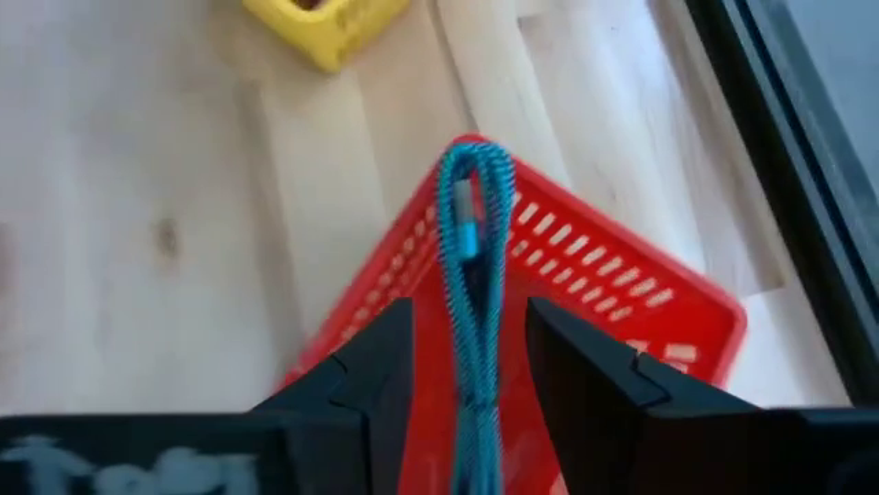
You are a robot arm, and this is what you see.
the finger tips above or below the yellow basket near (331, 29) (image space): Below.
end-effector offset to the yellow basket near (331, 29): 5 cm left; 7 cm up; 9 cm forward.
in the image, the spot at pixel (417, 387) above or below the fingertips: Below.
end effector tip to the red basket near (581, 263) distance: 8 cm.
